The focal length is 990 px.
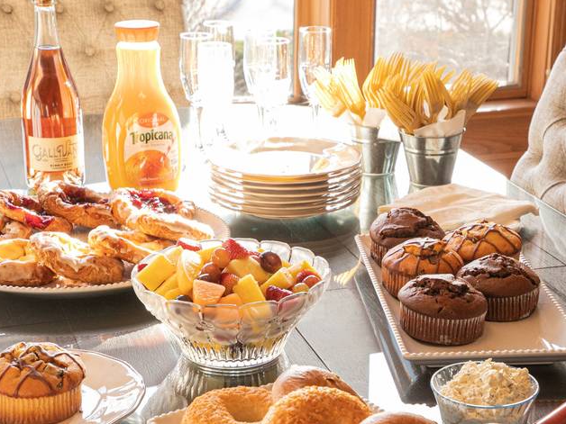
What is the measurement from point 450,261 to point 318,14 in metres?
2.13

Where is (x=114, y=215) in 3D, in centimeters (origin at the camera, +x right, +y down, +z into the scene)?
(-23, 0, 137)

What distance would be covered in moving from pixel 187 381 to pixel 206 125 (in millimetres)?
868

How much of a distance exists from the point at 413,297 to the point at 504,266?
13 centimetres

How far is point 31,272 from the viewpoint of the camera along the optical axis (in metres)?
1.18

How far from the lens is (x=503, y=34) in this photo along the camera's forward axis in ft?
11.4

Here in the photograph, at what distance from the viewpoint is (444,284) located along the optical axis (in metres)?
1.08

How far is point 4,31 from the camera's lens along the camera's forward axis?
7.64 feet

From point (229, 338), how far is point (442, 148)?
732 mm

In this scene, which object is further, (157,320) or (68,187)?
(68,187)

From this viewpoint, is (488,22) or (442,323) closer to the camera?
(442,323)

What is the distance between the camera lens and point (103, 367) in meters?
1.00

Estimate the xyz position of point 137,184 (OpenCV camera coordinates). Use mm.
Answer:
(-224, -42, 1531)

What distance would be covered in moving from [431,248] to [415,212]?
13 centimetres

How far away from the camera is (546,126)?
2055mm

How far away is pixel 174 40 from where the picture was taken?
2.45m

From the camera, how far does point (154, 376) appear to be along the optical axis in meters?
1.04

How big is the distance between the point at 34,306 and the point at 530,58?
2.67 meters

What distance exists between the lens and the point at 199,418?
853mm

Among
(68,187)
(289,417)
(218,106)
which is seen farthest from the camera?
(218,106)

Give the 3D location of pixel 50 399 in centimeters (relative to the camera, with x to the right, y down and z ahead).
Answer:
(-21, 17, 90)

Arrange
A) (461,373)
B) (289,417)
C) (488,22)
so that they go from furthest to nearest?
(488,22)
(461,373)
(289,417)

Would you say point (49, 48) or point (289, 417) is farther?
point (49, 48)
